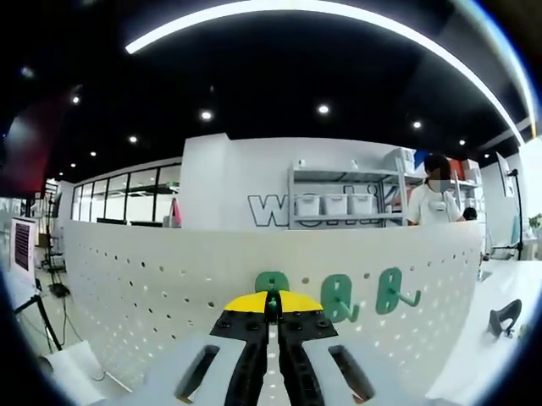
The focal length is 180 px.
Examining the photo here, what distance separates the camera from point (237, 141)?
8.707ft

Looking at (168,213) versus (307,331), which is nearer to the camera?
(307,331)

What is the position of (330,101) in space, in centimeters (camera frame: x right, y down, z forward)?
(85.2, -162.7, 223.7)

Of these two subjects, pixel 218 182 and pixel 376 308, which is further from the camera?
pixel 218 182

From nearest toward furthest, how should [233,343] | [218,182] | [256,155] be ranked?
[233,343]
[218,182]
[256,155]

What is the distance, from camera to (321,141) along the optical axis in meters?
2.622

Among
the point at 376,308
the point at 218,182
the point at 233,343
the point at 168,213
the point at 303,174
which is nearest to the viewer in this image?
the point at 233,343

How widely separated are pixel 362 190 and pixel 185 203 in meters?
2.660

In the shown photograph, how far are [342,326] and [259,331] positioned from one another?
0.326ft

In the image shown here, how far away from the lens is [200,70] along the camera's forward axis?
5.440ft

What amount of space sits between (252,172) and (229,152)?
1.685 feet

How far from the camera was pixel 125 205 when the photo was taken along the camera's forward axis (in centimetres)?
311.7

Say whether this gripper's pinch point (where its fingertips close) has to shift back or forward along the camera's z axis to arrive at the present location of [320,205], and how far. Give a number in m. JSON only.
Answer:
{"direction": "forward", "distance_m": 1.955}

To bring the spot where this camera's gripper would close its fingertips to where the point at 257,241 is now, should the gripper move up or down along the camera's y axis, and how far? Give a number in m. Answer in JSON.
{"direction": "up", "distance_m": 0.031}

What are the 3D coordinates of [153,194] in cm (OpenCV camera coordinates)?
(-251.8, -31.6, 313.4)

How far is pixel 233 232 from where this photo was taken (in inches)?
5.30

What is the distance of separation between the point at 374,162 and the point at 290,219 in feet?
5.971

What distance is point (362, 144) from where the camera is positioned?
102.56 inches

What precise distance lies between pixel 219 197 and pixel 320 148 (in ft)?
5.511

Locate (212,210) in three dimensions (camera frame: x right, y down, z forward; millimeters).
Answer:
(-849, 14, 2364)

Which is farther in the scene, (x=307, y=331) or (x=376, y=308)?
(x=376, y=308)

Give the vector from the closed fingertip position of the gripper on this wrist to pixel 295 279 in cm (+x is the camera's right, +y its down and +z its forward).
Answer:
(0.5, -0.2, 0.1)

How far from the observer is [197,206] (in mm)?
2364

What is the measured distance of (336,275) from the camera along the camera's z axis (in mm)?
127

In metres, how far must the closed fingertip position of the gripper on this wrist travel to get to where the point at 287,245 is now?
0.028

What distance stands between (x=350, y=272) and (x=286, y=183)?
246.7 cm

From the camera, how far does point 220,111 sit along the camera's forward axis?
245.3 cm
